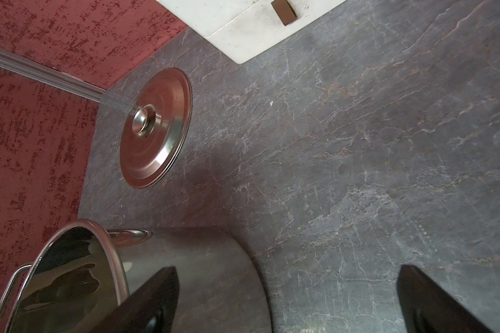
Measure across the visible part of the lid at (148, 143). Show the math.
True size ≈ 26.0 cm
Edge pixels: (130, 185), (181, 71)
Apparent size = sqrt((181 - 130)^2 + (185 - 71)^2) = 125 px
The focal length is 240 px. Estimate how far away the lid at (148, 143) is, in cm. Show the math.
Distance = focal length * true size / apparent size = 240 * 26.0 / 125 = 49.9 cm
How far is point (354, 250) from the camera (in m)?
0.25
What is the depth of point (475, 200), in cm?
20.8
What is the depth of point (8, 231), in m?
0.57
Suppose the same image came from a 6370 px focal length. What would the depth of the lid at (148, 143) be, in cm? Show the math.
Distance = focal length * true size / apparent size = 6370 * 26.0 / 125 = 1325.0 cm
